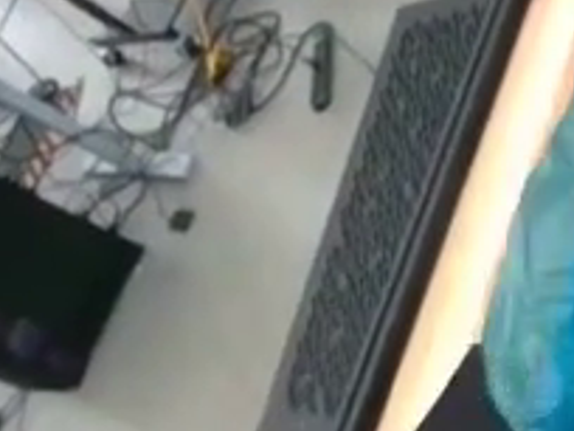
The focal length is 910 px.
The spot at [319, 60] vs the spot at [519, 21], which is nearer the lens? the spot at [519, 21]
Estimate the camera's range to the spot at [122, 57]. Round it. 3.4 meters
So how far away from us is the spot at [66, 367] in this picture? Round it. 2.6 meters
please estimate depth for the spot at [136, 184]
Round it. 2.9 meters
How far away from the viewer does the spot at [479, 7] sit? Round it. 1.1 meters
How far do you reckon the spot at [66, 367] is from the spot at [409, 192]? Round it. 1.9 meters
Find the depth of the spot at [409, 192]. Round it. 1.0 meters
